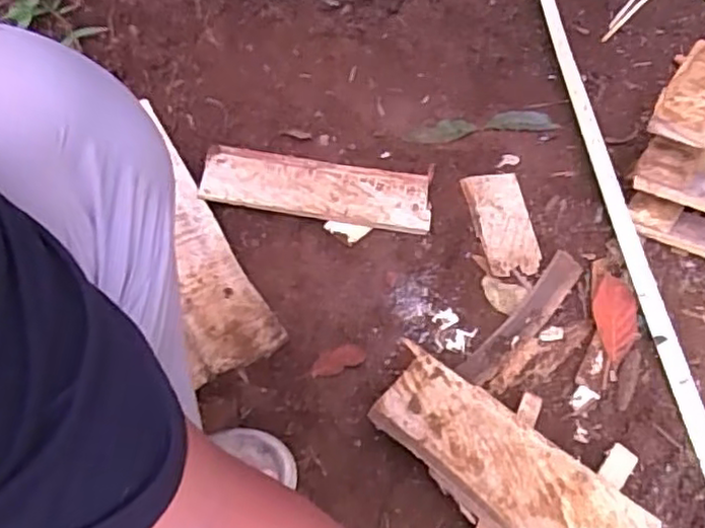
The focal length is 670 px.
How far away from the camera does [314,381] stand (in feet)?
2.485

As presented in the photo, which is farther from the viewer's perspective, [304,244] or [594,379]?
[304,244]

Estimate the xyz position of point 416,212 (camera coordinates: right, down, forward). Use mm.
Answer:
(85, -67, 861)

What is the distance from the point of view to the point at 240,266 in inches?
33.17

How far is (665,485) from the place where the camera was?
64.7cm

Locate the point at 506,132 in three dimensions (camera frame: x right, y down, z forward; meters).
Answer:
(0.231, -0.197, 0.968)

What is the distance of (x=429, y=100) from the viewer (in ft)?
3.254

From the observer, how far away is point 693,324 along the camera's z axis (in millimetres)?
763

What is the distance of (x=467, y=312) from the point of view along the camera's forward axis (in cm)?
78.9

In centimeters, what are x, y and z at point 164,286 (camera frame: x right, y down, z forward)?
(-10.0, 1.0, 40.2)

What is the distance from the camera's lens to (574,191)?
900mm

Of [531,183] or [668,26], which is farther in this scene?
[668,26]

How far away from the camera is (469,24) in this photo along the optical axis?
3.516ft

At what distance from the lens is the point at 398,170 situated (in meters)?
0.927

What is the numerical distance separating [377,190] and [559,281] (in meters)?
0.259

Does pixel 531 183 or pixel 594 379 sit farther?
pixel 531 183

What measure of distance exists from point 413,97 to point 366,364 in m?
0.430

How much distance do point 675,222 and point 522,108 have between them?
0.297m

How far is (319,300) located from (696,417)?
1.450ft

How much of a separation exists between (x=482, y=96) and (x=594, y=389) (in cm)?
49.4

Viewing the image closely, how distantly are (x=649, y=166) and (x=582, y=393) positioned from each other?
0.281 meters

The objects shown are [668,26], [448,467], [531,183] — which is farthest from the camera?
[668,26]

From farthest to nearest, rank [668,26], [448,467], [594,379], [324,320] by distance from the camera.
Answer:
[668,26], [324,320], [594,379], [448,467]
